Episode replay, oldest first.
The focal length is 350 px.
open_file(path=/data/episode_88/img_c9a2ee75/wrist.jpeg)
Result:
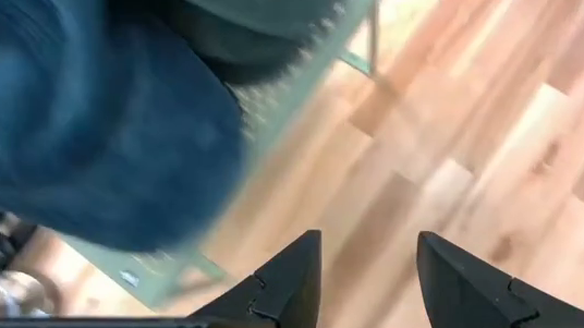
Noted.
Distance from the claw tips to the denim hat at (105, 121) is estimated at 7.4 in.
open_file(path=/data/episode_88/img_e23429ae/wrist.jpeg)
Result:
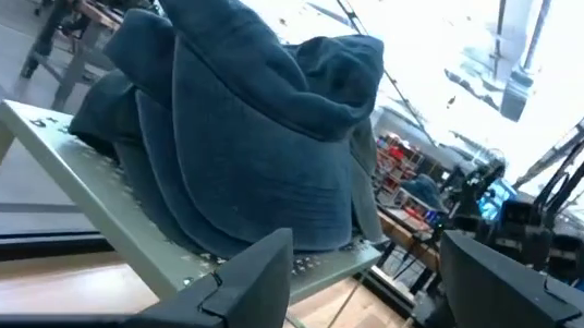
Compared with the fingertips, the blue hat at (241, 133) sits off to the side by 3.1 in left.
